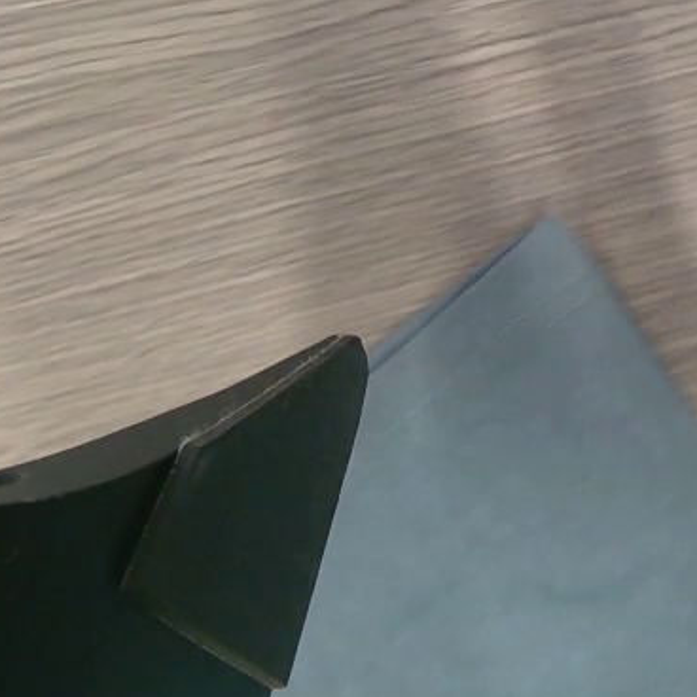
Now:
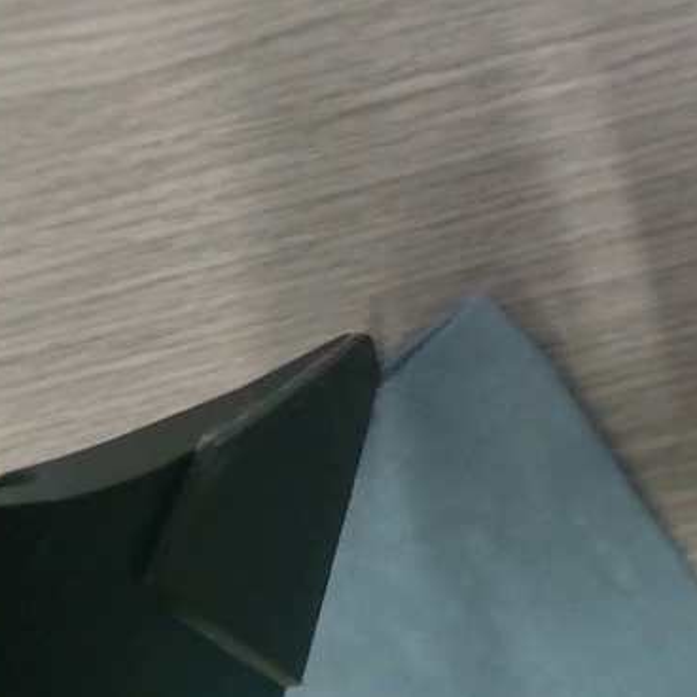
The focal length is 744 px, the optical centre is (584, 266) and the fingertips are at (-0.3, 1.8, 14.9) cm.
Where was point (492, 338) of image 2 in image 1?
[554, 256]
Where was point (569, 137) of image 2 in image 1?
[617, 93]
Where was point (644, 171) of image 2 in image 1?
[677, 121]
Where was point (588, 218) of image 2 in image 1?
[632, 159]
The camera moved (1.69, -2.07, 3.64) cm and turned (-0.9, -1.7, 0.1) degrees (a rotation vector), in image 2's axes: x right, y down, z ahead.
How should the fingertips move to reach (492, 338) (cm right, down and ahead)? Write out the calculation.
Match in image 1: (554, 256)
Lens distortion: small
Without the rotation = (554, 256) rotated by (0.9, 1.7, -0.1) degrees = (576, 244)
Parallax in y = 244 − 338 = -94 px
Pixels from centre = 244 − 266 = -22 px
Depth = (focal length × move down − pixels from centre × move ahead) ÷ parallax = (744 × (-2.07) − (-22) × 3.64) ÷ (-94) = (-1540.08 − (-80.08)) ÷ (-94) = -1460 ÷ (-94) = 15.5 cm
Right of the camera = (x − centre x) × depth ÷ focal length = (492 − 584) × 15.5 ÷ 744 = -1.9 cm
Down from the camera = (y − centre y) × depth ÷ focal length = (338 − 266) × 15.5 ÷ 744 = 1.5 cm
From the fingertips = (right, down, depth) − fingertips = (-1.9, 1.5, 15.5) − (-0.3, 1.8, 14.9) = (-1.6, -0.3, 0.6) cm
Would closing now pinch that exact spot? maybe
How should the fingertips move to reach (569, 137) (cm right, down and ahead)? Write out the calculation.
Match in image 1: (617, 93)
Lens distortion: small
Without the rotation = (617, 93) rotated by (0.9, 1.7, -0.1) degrees = (639, 80)
Parallax in x = 639 − 569 = 70 px
Pixels from centre = 639 − 584 = 55 px
Depth = (focal length × move right − pixels from centre × move ahead) ÷ parallax = (744 × 1.69 − 55 × 3.64) ÷ 70 = (1257.36 − 200.2) ÷ 70 = 1057.16 ÷ 70 = 15.1 cm
Right of the camera = (x − centre x) × depth ÷ focal length = (569 − 584) × 15.1 ÷ 744 = -0.3 cm
Down from the camera = (y − centre y) × depth ÷ focal length = (137 − 266) × 15.1 ÷ 744 = -2.6 cm
From the fingertips = (right, down, depth) − fingertips = (-0.3, -2.6, 15.1) − (-0.3, 1.8, 14.9) = (0.0, -4.4, 0.2) cm
Would closing now pinch that exact spot? no
